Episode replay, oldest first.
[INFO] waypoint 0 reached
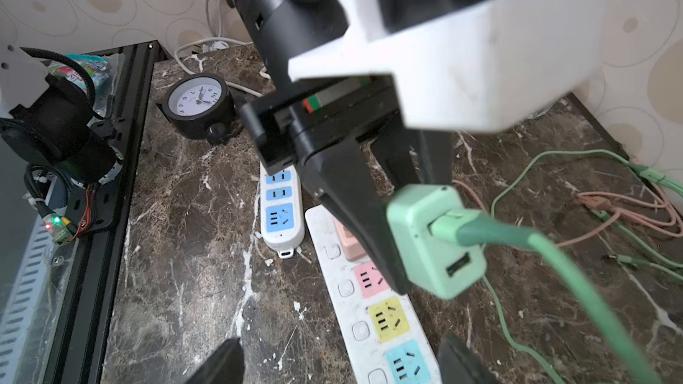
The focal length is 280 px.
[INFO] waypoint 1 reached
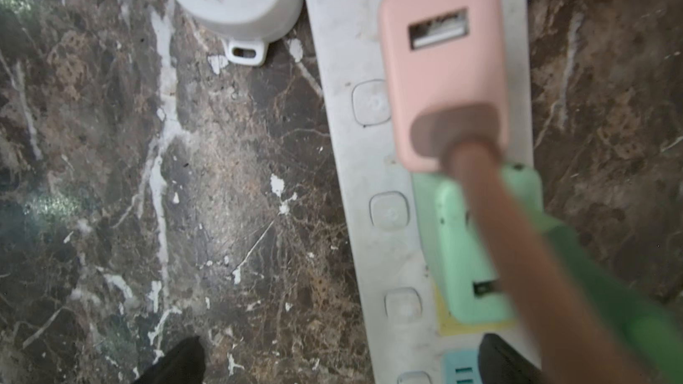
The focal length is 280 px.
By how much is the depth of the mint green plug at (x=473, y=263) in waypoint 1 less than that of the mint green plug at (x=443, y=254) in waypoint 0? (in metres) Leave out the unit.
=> 0.042
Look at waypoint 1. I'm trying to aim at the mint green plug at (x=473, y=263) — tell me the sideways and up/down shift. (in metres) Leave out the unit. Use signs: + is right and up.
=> 0.033, 0.041
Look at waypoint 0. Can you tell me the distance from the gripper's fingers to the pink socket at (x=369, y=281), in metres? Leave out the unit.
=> 0.219
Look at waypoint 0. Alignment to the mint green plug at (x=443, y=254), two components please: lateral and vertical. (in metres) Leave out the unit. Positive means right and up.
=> 0.041, 0.017
